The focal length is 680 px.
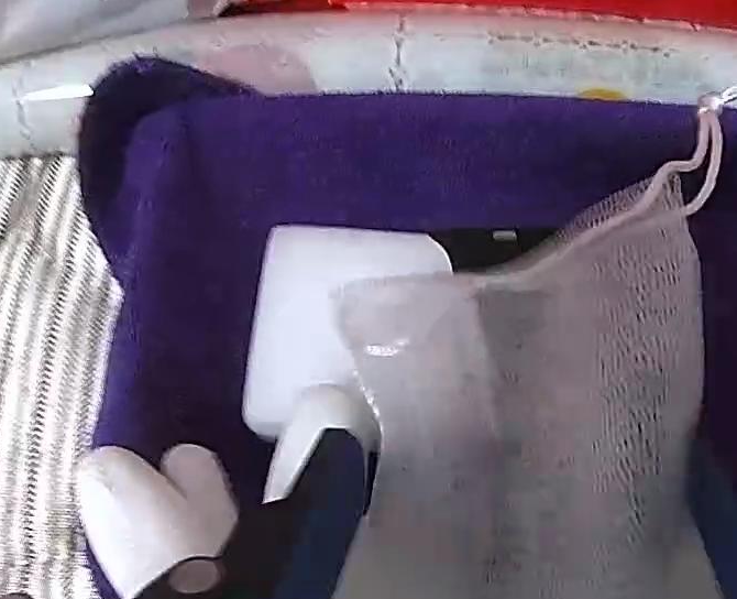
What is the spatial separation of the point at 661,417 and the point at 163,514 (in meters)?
0.10

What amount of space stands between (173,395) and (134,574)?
0.05m

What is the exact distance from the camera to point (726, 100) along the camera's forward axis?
0.592ft

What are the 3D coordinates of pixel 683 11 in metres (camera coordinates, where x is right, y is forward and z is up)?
(0.120, 0.229, 0.115)

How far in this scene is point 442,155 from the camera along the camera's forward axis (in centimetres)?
18.1

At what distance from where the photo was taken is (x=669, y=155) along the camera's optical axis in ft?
0.60

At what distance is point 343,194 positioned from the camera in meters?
0.18

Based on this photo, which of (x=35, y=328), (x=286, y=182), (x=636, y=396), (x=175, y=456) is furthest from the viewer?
(x=35, y=328)

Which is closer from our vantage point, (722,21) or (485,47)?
(485,47)

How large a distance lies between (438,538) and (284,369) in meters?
0.05

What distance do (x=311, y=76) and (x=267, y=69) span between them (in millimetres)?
13

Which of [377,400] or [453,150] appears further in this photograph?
[453,150]

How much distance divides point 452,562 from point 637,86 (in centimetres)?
14.4

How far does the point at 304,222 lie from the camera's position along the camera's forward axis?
174mm

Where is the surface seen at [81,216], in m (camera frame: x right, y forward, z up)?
(-0.098, 0.213, 0.026)

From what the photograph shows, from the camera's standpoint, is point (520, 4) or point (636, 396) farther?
point (520, 4)

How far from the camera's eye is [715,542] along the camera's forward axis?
9.2cm

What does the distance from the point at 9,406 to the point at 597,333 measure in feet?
0.56

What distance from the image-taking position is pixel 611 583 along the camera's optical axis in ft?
0.39

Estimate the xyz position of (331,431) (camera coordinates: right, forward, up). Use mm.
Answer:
(-7, 116, -22)

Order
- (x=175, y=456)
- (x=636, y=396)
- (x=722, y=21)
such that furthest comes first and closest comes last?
1. (x=722, y=21)
2. (x=175, y=456)
3. (x=636, y=396)

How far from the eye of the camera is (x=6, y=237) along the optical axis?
0.693ft

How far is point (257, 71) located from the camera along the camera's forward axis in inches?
7.38
